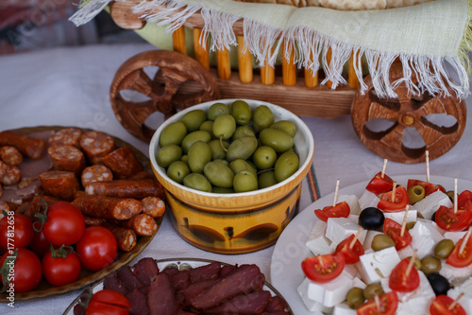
Question: What's the z-distance of the feta cheese cube seen at <329, 290> from the camera (cm)? Roughly is fine. Write numbers in words.
Answer: fifty-five centimetres

Question: What's the z-distance of the spot at pixel <394, 164> from the camera (cm)? Roughly is fine. Write numbers in words.
Answer: seventy-four centimetres

Question: What's the z-distance of the yellow glazed bowl seen at <236, 207> from the camera (cm)? Roughly is fine. Write numbers in words.
Answer: sixty-one centimetres

Question: What's the z-distance of the spot at pixel <300, 140> from the camera (cm)? Roughly is fine. Write numbers in words.
Answer: sixty-eight centimetres

Question: What's the z-distance of the ceramic bowl of olives seen at <232, 171> from the camera (cm)? Roughly is fine. Write numbers in words.
Answer: sixty-three centimetres

